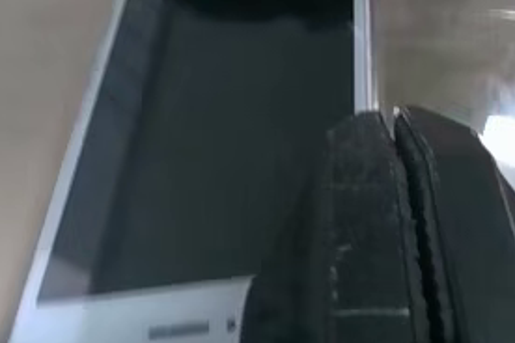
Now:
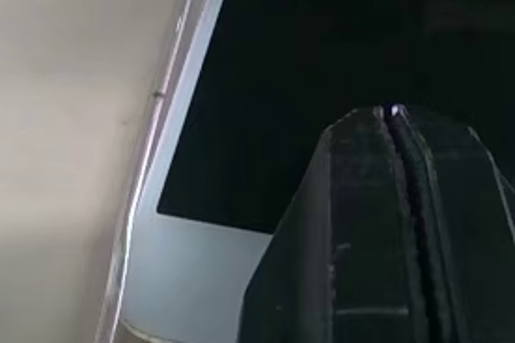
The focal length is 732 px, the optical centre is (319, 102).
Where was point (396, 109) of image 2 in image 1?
on the gripper
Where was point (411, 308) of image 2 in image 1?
on the gripper
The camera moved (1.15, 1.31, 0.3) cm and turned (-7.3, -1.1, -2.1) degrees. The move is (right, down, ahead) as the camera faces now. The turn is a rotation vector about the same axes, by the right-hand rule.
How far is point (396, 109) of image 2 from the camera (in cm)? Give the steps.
Same point in image 1: it moves with the camera, so can't triangulate
Estimated depth ≈ 9.5 cm
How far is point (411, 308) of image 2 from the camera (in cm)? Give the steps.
Same point in image 1: it moves with the camera, so can't triangulate
Estimated depth ≈ 6.0 cm
